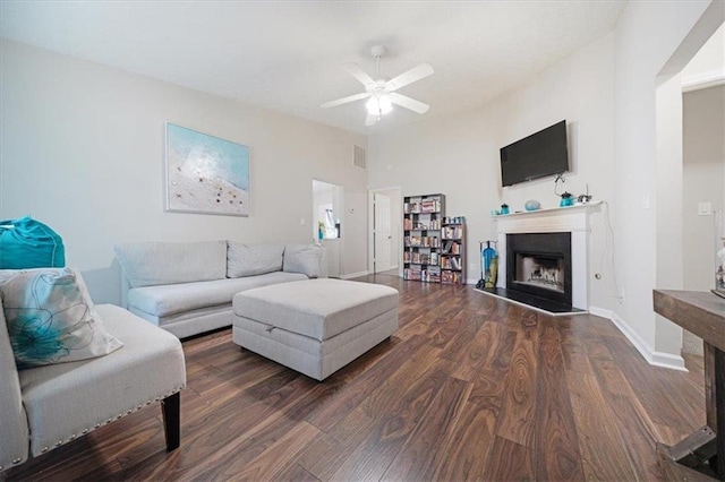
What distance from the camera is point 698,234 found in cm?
234

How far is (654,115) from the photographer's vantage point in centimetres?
179

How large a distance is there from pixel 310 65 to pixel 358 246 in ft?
11.2

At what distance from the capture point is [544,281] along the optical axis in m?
3.65

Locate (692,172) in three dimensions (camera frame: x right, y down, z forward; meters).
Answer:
(2.99, -0.62, 2.37)

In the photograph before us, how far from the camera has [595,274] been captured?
9.45 ft

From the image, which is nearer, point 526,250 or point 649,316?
point 649,316

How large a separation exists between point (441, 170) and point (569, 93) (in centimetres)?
220

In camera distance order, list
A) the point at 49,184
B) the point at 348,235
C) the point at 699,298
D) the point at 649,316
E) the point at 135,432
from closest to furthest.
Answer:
the point at 699,298 < the point at 135,432 < the point at 649,316 < the point at 49,184 < the point at 348,235

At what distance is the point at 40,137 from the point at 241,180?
72.2 inches

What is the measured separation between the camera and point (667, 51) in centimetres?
164

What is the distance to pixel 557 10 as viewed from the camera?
2400 mm

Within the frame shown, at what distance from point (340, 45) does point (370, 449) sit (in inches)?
134

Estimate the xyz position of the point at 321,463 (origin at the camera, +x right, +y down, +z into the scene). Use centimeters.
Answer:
(-16, 86, 101)

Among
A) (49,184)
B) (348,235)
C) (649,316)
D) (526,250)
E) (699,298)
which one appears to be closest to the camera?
(699,298)

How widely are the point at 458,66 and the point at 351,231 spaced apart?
333 cm

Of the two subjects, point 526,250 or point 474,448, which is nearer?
point 474,448

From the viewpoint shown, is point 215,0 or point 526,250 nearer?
point 215,0

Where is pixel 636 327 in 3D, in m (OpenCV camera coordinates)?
(2.16, 0.68, 2.06)

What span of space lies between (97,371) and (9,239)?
1.22 m

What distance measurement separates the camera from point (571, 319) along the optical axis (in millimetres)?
2658

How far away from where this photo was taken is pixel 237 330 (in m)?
1.95

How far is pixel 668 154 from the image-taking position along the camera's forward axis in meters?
1.72
